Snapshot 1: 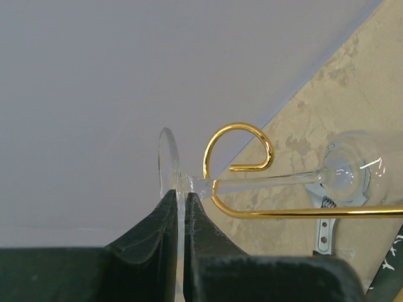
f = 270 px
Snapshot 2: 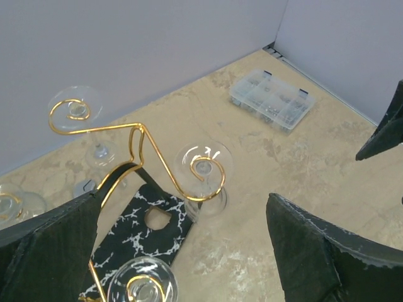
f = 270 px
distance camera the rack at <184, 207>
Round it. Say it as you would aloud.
fifty-seven centimetres
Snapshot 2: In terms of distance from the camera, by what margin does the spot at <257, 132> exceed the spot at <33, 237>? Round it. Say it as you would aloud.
sixty-three centimetres
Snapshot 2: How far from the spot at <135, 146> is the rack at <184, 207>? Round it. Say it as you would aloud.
twenty-one centimetres
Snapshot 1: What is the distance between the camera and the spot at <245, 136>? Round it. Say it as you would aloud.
fifty-two centimetres
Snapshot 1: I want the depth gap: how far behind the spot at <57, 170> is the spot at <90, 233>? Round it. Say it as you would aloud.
fifteen centimetres
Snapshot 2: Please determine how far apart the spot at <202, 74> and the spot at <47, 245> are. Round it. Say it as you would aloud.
eighty centimetres
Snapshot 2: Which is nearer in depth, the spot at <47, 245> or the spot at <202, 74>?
the spot at <47, 245>
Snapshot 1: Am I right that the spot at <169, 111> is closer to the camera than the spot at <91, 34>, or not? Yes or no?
no
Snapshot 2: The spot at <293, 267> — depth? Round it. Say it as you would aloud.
eleven centimetres
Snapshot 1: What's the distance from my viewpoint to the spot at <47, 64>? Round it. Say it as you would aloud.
thirty-one centimetres
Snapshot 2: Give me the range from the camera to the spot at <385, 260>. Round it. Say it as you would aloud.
six centimetres
